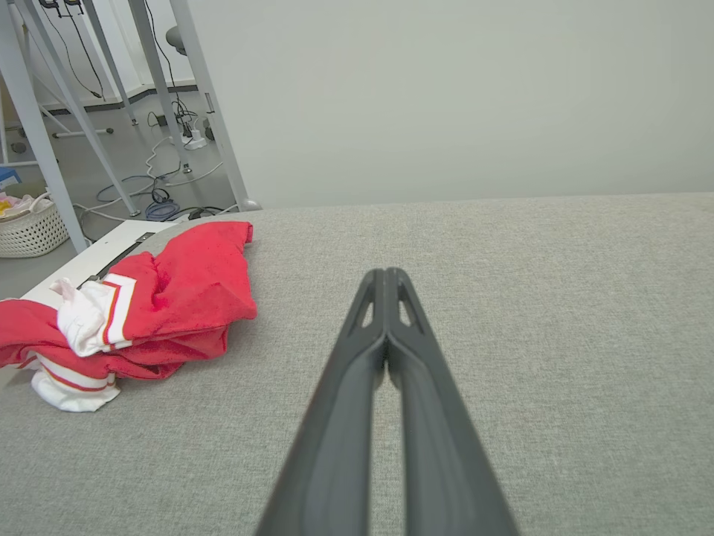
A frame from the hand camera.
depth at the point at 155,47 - 124 cm
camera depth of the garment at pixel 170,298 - 27 cm
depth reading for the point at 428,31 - 52 cm
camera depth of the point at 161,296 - 28 cm
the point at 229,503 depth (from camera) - 21 cm
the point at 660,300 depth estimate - 28 cm
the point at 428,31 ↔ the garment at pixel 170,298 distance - 51 cm
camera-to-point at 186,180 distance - 152 cm
